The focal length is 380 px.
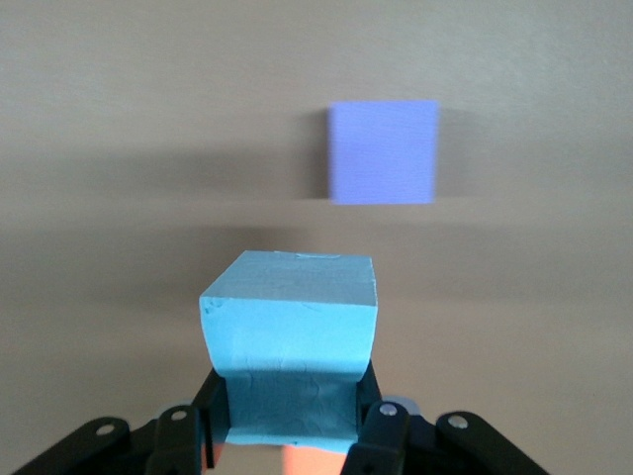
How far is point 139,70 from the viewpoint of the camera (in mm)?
255

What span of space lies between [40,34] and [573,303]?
1.398 ft

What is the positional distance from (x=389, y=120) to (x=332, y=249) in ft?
0.37

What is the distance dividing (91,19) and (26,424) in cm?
35.1

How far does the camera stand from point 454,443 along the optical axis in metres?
0.10

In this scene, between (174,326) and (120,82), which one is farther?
(174,326)

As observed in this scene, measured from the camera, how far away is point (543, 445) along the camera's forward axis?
33.6 centimetres

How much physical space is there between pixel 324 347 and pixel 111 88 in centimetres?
23.8

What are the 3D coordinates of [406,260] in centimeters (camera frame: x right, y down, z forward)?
(6.6, 1.6, 28.9)

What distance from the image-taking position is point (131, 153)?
272 mm

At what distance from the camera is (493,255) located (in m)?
0.28

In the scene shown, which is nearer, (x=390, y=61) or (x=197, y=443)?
(x=197, y=443)

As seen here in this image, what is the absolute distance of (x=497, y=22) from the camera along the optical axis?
0.785 ft

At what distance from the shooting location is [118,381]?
332 millimetres

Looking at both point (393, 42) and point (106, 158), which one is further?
point (106, 158)

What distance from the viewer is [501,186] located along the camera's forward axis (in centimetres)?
27.0

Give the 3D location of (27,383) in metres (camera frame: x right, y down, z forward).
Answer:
(-0.258, 0.128, 0.335)

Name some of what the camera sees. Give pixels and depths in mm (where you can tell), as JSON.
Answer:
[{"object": "blue block", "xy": [291, 327], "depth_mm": 131}, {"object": "purple block", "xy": [383, 152], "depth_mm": 210}, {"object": "orange block", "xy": [306, 461]}]
